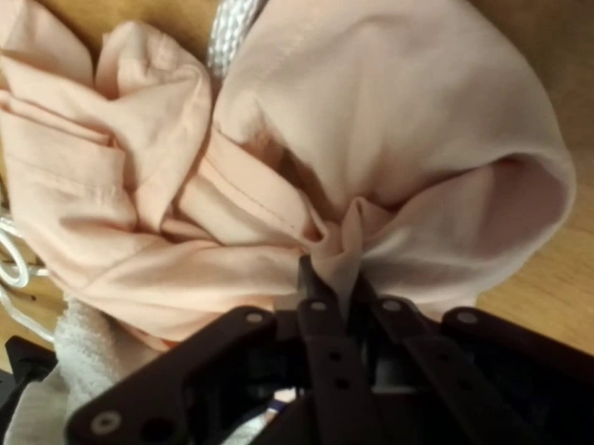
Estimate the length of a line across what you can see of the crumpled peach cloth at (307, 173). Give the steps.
Actual span ≈ 20.5 cm
Edge pixels: (7, 173), (573, 173)
Span in pixels = 573 - 7 = 566 px
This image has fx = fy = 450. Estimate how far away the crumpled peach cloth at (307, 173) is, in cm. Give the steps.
Distance from the camera = focal length · actual span / span in pixels = 450 · 20.5 / 566 = 16.3 cm
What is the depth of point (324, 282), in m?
0.14
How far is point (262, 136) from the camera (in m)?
0.17
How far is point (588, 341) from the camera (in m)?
0.21
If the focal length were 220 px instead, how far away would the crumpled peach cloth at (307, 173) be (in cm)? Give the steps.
Distance from the camera = focal length · actual span / span in pixels = 220 · 20.5 / 566 = 8.0 cm
